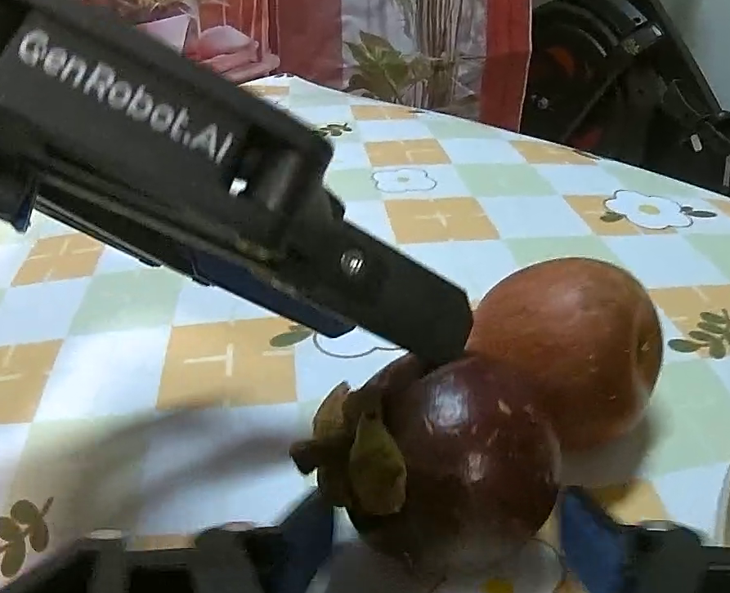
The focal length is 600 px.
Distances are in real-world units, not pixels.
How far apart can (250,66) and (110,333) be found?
776 mm

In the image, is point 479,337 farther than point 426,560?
Yes

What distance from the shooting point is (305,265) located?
10.6cm

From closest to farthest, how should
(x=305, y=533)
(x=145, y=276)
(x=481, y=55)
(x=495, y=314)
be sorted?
1. (x=305, y=533)
2. (x=495, y=314)
3. (x=145, y=276)
4. (x=481, y=55)

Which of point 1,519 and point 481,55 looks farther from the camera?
point 481,55

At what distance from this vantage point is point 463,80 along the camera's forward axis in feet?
3.558

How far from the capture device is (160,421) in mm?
209

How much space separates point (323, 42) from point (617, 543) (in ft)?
3.242

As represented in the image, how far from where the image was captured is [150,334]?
253 millimetres

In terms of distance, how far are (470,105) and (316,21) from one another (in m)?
0.347

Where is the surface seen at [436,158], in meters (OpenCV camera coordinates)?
(0.048, -0.095, 0.410)

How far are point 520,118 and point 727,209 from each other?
2.899 ft

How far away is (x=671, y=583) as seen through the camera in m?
0.068

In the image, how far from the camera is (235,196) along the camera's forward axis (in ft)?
0.263

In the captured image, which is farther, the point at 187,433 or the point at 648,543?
the point at 187,433

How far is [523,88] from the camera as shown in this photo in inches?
44.76

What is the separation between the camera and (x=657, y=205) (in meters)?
0.347

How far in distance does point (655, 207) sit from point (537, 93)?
0.970 meters

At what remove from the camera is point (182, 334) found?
0.252 meters

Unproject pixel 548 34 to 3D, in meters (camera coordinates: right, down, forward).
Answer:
(0.361, -0.546, 1.135)

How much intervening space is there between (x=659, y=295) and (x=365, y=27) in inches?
33.64

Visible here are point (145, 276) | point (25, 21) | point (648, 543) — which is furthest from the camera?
point (145, 276)

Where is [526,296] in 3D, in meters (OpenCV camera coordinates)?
(0.045, 0.000, 0.167)
